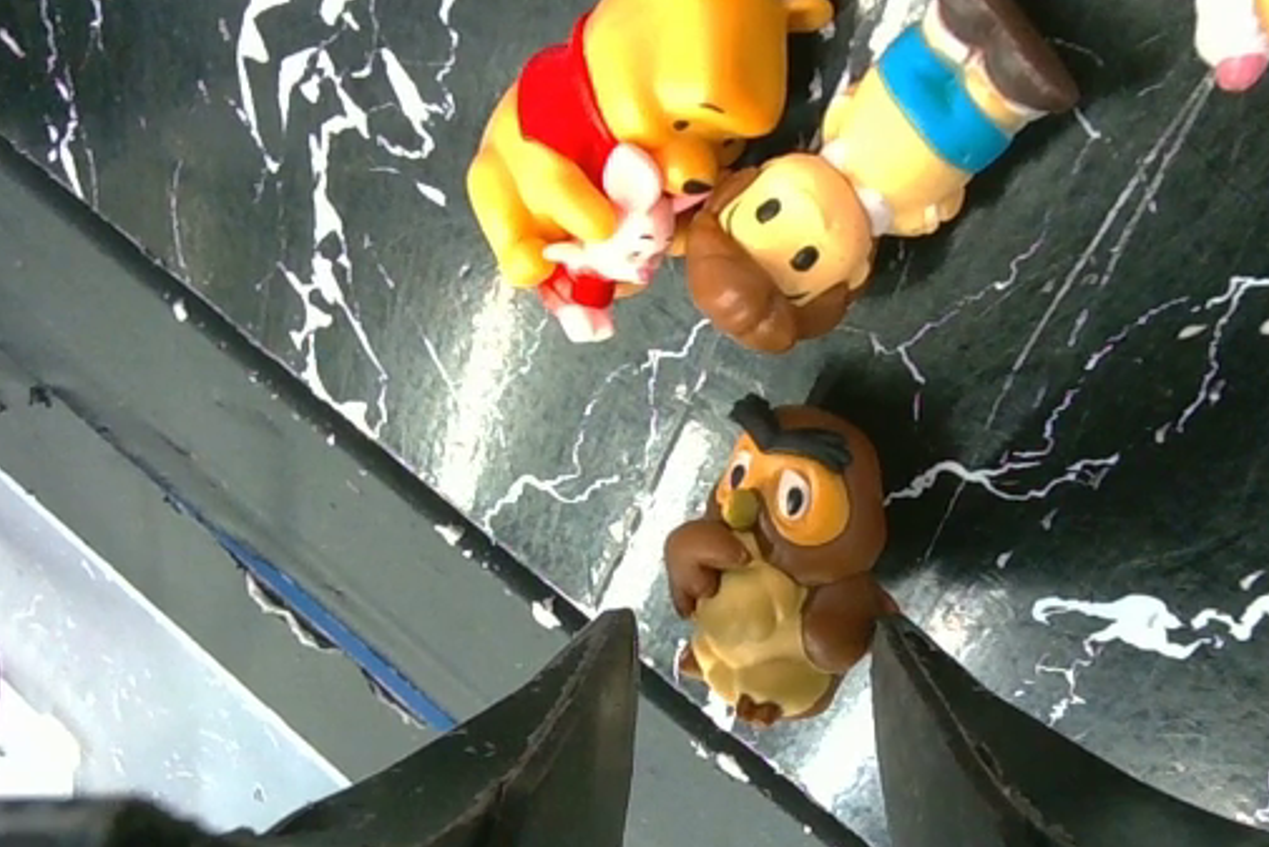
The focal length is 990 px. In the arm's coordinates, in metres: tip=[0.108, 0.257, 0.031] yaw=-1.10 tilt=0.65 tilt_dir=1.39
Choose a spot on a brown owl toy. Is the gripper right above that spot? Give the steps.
Brown owl toy: pixel (792, 554)
Spot straight below the gripper: (751, 629)
Offset right in the picture: about 0.009 m
Offset up in the picture: about 0.017 m
Picture right, in the arm's axes = (cos(yaw), sin(yaw)) = (cos(-1.10), sin(-1.10)) = (0.454, -0.891)
Picture up, in the arm's axes = (-sin(yaw), cos(yaw)) = (0.891, 0.454)
Move = offset right * picture right + offset up * picture up = 0.009 * (0.454, -0.891) + 0.017 * (0.891, 0.454) = (0.019, 0.000) m
New position = tip + move = (0.108, 0.257) + (0.019, 0.000) = (0.127, 0.257) m
Distance to move = sqrt(0.019^2 + 0.000^2) = 0.019 m
Lined up (within 0.02 m)? 0.019 < 0.02, so yes
